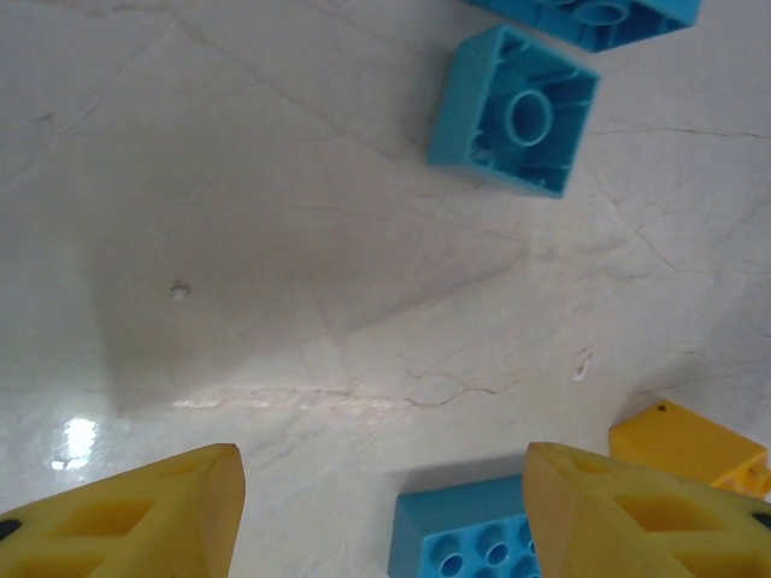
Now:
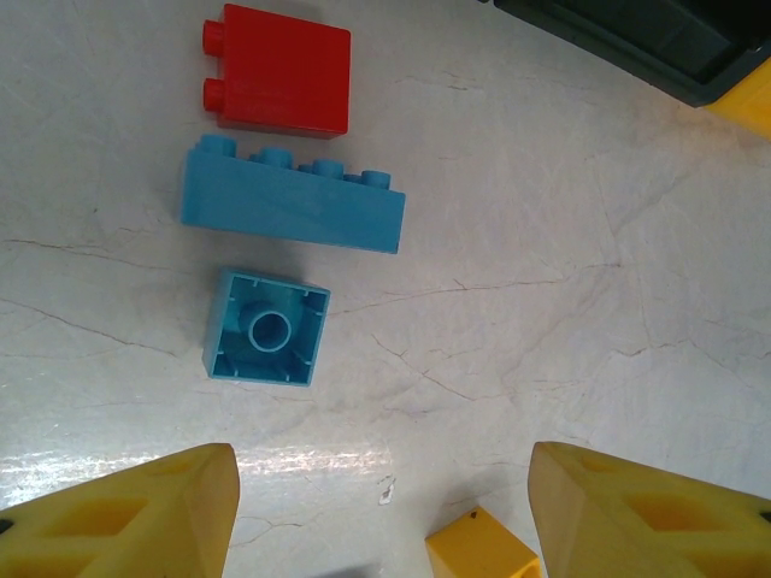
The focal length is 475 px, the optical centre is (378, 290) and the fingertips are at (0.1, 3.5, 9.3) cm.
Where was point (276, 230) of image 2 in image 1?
out of view
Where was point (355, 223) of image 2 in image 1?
out of view
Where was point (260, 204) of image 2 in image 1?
out of view
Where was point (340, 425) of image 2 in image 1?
[547, 278]
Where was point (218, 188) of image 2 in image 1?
out of view
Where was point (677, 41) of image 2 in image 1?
out of view
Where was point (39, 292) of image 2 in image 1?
[255, 44]
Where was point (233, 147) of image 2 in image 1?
out of view
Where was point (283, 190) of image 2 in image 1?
out of view
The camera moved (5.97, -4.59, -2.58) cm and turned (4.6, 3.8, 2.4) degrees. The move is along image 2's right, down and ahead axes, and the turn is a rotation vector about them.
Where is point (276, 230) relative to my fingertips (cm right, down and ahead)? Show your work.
In image 1: out of view, so can't triangulate
Depth: about 13.0 cm
Right of the camera = (x - centre x) * depth / focal length = (276 - 378) * 13.0 / 475 = -2.8 cm
Down from the camera = (y - centre y) * depth / focal length = (230 - 290) * 13.0 / 475 = -1.6 cm
Offset = (right, down, depth) - fingertips = (-2.8, -1.6, 13.0) - (0.1, 3.5, 9.3) = (-2.9, -5.1, 3.7) cm
Between the fingers? no
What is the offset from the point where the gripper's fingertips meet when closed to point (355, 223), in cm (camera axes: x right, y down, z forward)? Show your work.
In image 1: out of view, so can't triangulate
Depth: about 14.0 cm
Right of the camera = (x - centre x) * depth / focal length = (355 - 378) * 14.0 / 475 = -0.7 cm
Down from the camera = (y - centre y) * depth / focal length = (223 - 290) * 14.0 / 475 = -2.0 cm
Offset = (right, down, depth) - fingertips = (-0.7, -2.0, 14.0) - (0.1, 3.5, 9.3) = (-0.8, -5.5, 4.7) cm
Between the fingers? no
